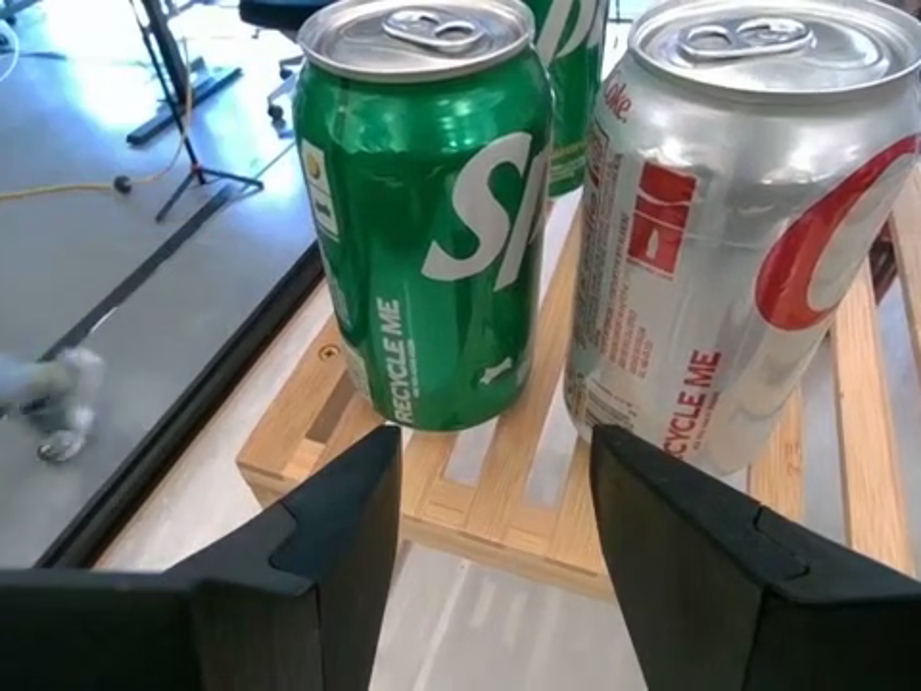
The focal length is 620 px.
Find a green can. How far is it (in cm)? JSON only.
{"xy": [419, 212], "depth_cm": 14.3}
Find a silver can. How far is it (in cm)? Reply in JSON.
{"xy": [747, 229], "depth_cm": 12.0}
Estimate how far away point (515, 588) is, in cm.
35.2
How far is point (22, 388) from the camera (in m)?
1.59
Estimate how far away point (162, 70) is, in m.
2.67
